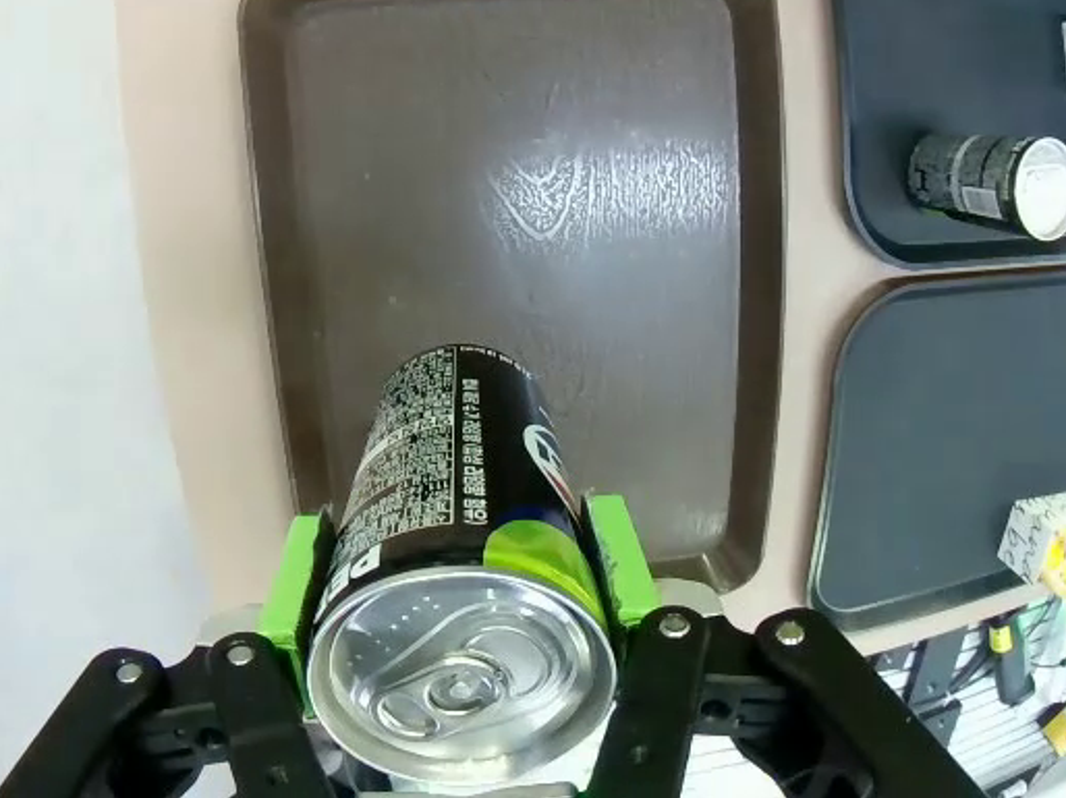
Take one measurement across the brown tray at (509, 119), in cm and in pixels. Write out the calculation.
True span ≈ 28.7 cm
Edges: (260, 254), (782, 254)
Span in pixels = 782 - 260 = 522 px
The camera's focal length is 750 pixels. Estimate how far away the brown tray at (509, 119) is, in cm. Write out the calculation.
Distance = focal length * true span / span in pixels = 750 * 28.7 / 522 = 41.2 cm
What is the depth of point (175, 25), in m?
0.371
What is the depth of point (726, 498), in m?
0.454
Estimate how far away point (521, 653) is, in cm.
11.0
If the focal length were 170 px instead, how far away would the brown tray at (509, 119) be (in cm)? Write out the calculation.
Distance = focal length * true span / span in pixels = 170 * 28.7 / 522 = 9.3 cm
